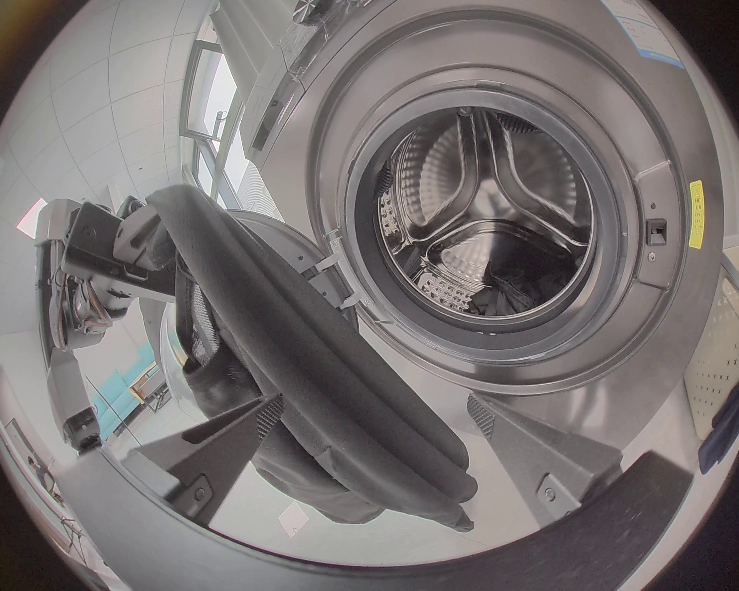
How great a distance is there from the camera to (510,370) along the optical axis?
0.24 metres

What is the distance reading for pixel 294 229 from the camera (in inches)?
11.71

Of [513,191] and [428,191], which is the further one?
[428,191]

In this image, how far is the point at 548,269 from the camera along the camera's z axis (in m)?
0.36

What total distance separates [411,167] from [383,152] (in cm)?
32.0

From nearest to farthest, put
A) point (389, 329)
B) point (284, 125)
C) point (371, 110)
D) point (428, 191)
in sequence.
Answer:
point (371, 110) → point (284, 125) → point (389, 329) → point (428, 191)

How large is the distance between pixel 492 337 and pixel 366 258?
231 millimetres

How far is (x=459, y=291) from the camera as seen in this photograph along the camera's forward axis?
1.685 feet

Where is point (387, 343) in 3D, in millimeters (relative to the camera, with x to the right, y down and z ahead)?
(34, 93, 383)

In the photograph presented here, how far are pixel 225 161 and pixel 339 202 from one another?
8.794 ft

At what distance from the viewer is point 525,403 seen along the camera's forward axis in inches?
9.22

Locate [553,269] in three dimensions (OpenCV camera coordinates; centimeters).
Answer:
(42.1, -5.9, 35.4)

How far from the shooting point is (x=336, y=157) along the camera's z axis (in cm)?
22.0

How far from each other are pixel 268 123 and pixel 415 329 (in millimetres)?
397

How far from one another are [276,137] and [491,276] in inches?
17.78

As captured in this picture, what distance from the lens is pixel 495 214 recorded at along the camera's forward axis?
37.4 centimetres

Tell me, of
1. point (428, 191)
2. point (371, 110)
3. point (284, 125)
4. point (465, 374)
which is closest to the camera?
point (371, 110)

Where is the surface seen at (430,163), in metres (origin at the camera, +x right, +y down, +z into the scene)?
(0.147, -0.315, 0.415)

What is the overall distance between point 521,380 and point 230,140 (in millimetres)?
2701

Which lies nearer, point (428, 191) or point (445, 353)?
point (445, 353)

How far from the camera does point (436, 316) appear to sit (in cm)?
34.1

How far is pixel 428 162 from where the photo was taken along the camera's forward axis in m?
0.42

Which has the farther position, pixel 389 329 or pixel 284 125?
pixel 389 329
